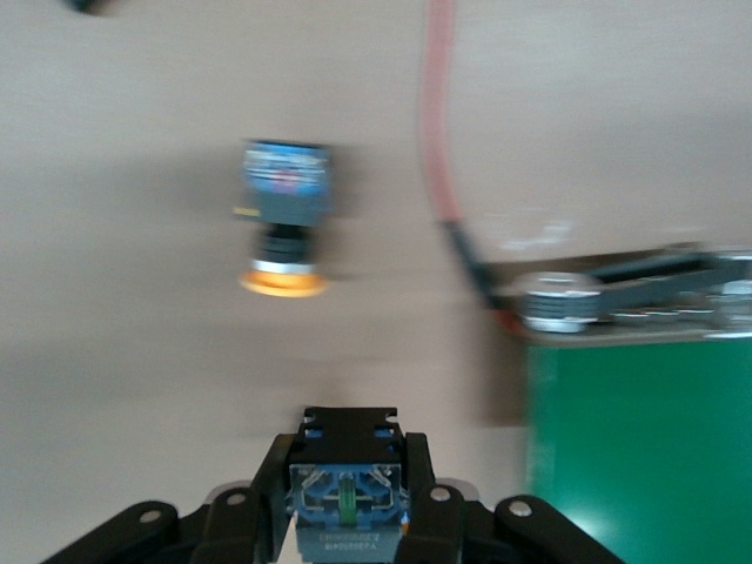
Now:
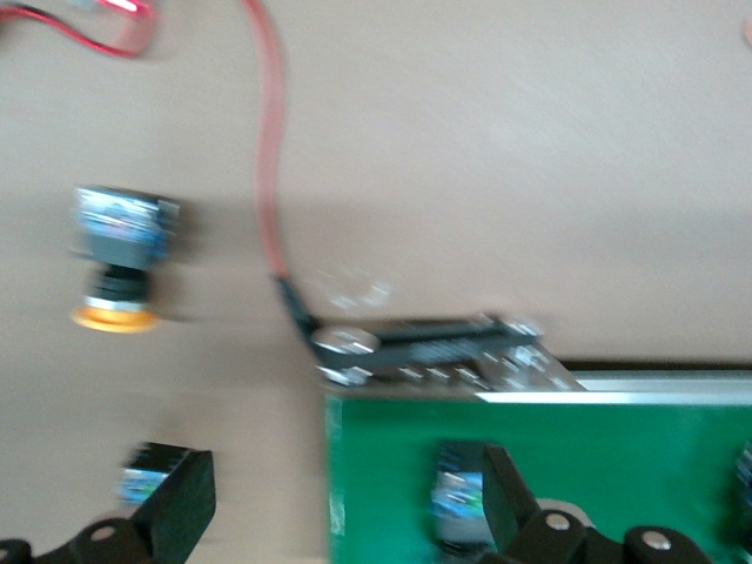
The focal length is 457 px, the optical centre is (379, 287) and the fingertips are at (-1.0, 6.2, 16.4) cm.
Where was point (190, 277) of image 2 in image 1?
[351, 232]
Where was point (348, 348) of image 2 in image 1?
[571, 292]
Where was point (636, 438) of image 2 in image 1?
out of view
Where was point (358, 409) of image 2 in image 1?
[575, 358]
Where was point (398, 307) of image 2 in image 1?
[577, 245]
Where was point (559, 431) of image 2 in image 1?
out of view
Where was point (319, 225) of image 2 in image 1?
[491, 161]
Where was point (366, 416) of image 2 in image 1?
[584, 365]
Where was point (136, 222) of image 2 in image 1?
[304, 174]
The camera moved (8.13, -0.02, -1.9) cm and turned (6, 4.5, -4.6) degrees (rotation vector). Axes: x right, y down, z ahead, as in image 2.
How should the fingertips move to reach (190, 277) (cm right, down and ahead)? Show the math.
Match in image 1: (351, 232)
Lens distortion: small
Without the rotation = (351, 232) rotated by (-6, -4.5, 4.6) degrees = (318, 276)
Shift in x = 318 − 190 = 128 px
Pixels from centre = 318 − 379 = -61 px
Depth = (focal length × move right − pixels from centre × move ahead) ÷ shift = (457 × 8.13 − (-61) × (-1.9)) ÷ 128 = (3715.41 − 115.9) ÷ 128 = 3599.51 ÷ 128 = 28.1 cm
Right of the camera = (x − centre x) × depth ÷ focal length = (190 − 379) × 28.1 ÷ 457 = -11.6 cm
Down from the camera = (y − centre y) × depth ÷ focal length = (277 − 287) × 28.1 ÷ 457 = -0.6 cm
From the fingertips = (right, down, depth) − fingertips = (-11.6, -0.6, 28.1) − (-1.0, 6.2, 16.4) = (-10.6, -6.8, 11.7) cm
Between the fingers? no
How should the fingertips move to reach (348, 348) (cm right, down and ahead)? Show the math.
Match in image 1: (571, 292)
Lens distortion: small
Without the rotation = (571, 292) rotated by (-6, -4.5, 4.6) degrees = (529, 353)
Shift in x = 529 − 348 = 181 px
Pixels from centre = 529 − 379 = 150 px
Depth = (focal length × move right − pixels from centre × move ahead) ÷ shift = (457 × 8.13 − 150 × (-1.9)) ÷ 181 = (3715.41 − (-285)) ÷ 181 = 4000.41 ÷ 181 = 22.1 cm
Right of the camera = (x − centre x) × depth ÷ focal length = (348 − 379) × 22.1 ÷ 457 = -1.5 cm
Down from the camera = (y − centre y) × depth ÷ focal length = (348 − 287) × 22.1 ÷ 457 = 2.9 cm
From the fingertips = (right, down, depth) − fingertips = (-1.5, 2.9, 22.1) − (-1.0, 6.2, 16.4) = (-0.5, -3.3, 5.7) cm
Between the fingers? no
